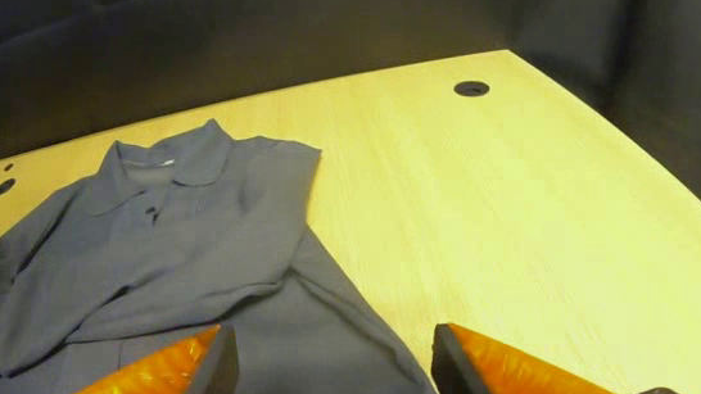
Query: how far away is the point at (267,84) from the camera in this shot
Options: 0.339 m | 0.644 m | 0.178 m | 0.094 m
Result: 0.644 m
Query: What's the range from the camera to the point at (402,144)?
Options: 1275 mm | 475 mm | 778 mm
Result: 475 mm
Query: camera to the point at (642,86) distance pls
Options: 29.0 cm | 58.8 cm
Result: 58.8 cm
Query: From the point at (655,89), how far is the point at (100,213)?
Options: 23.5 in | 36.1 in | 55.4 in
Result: 36.1 in
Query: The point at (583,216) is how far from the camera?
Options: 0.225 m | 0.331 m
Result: 0.331 m
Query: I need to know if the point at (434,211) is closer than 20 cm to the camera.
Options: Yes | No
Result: No
